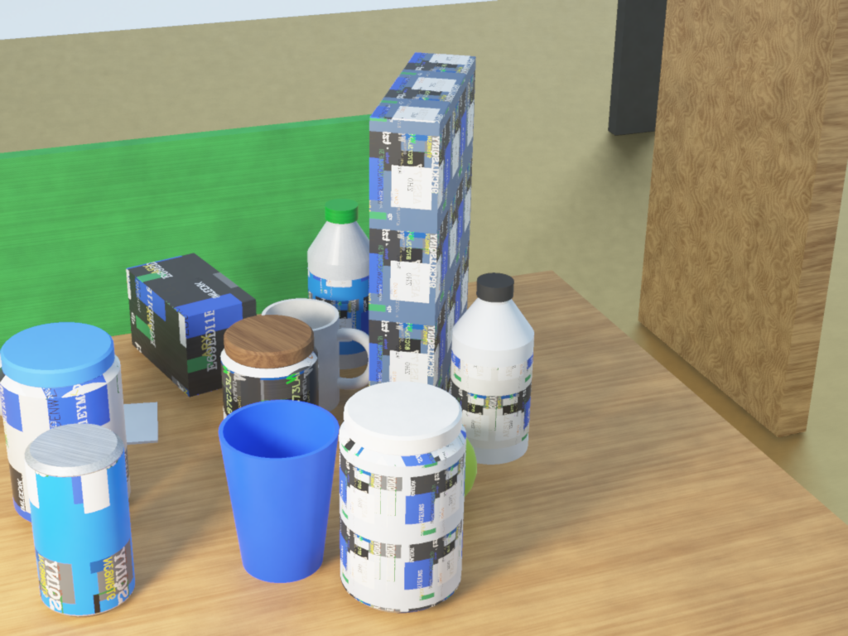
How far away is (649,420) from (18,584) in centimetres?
55.0

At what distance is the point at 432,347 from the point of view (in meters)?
1.174

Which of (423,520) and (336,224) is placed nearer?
(423,520)

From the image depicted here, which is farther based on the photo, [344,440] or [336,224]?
[336,224]

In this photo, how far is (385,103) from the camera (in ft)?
3.710

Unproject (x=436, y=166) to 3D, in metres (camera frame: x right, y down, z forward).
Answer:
(0.009, -0.115, 1.107)

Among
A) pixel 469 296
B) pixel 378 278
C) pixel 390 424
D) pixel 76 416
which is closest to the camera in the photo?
pixel 390 424

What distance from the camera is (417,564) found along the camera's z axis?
1.003m

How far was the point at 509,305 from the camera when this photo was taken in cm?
117.2

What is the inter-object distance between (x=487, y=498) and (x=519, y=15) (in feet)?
16.186

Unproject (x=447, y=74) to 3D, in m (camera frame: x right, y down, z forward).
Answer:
(0.019, -0.201, 1.205)

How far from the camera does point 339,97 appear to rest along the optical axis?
15.934 ft

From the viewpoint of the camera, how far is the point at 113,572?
3.305 feet

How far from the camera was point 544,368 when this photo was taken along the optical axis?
1.362 m

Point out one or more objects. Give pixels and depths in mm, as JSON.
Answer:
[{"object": "cup", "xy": [280, 487], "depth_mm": 1008}]

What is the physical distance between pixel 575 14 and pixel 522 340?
4939mm

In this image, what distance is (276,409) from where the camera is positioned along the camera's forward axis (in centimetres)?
107.1

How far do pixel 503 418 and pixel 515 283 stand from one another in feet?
1.199
